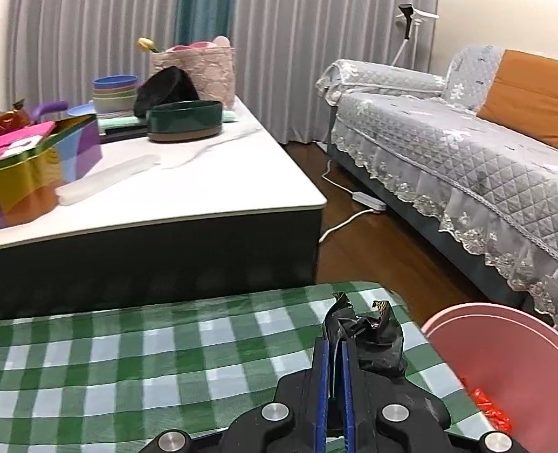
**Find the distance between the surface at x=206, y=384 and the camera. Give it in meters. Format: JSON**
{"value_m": 0.246}

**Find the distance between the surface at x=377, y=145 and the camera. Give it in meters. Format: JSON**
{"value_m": 1.229}

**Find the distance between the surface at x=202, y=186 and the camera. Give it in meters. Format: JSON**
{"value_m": 0.350}

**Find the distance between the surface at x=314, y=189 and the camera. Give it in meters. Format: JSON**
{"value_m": 0.344}

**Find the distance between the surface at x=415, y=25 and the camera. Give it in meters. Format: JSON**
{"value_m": 1.753}

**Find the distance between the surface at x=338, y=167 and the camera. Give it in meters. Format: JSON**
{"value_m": 1.754}

